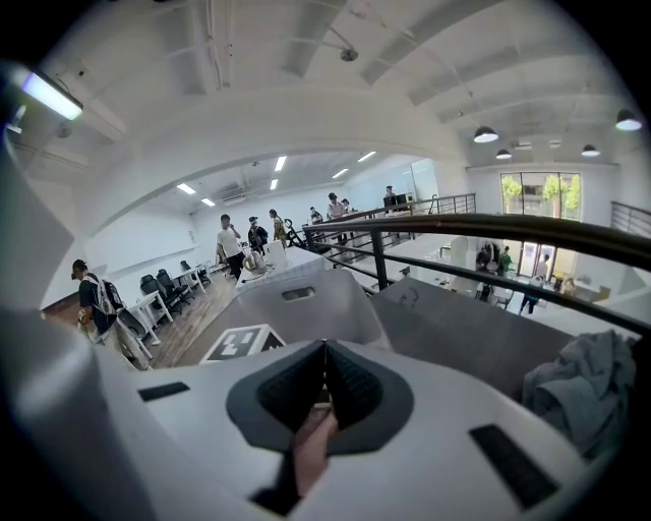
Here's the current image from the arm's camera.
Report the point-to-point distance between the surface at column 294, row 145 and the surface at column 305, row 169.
Around 13.3ft.
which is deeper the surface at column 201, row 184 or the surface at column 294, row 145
The surface at column 201, row 184.
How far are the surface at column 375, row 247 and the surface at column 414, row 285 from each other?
Around 1.3ft.
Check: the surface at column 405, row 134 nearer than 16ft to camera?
Yes.
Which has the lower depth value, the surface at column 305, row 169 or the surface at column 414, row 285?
The surface at column 414, row 285.
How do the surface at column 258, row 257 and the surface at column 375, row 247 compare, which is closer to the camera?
The surface at column 375, row 247.
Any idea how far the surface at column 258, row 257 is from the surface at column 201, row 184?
Around 16.7ft.
